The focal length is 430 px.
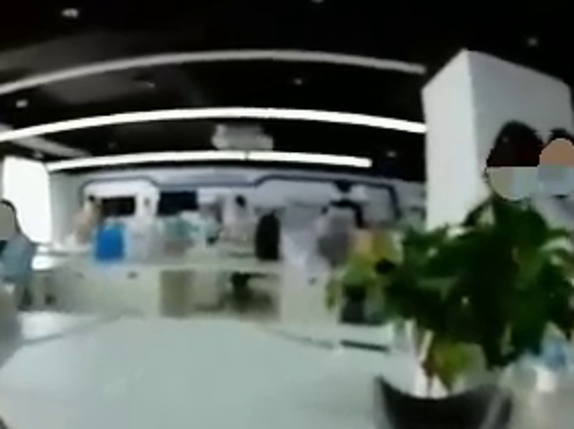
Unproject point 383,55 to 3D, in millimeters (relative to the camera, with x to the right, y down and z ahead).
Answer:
(810, -1298, 3245)

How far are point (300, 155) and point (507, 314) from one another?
4299mm

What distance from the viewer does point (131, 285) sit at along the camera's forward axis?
2652 millimetres

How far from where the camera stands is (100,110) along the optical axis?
4.20m

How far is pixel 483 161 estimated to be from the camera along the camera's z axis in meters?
2.71

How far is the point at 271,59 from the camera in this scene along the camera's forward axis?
11.320 ft

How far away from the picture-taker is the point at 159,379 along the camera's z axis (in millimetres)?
647

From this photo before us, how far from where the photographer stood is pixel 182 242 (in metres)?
3.73

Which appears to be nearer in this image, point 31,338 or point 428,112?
point 31,338

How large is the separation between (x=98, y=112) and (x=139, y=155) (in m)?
0.65

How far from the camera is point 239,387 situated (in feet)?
2.09

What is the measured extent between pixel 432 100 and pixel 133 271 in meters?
2.68

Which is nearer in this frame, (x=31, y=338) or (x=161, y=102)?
(x=31, y=338)

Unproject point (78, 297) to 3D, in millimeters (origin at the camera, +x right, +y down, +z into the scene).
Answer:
(-1408, 528, 2637)

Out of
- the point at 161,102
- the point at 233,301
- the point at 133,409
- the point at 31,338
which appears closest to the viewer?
the point at 133,409

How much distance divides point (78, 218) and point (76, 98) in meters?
1.29

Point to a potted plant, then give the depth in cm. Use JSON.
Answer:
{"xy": [481, 301], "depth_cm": 48.0}

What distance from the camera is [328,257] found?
329.1 cm
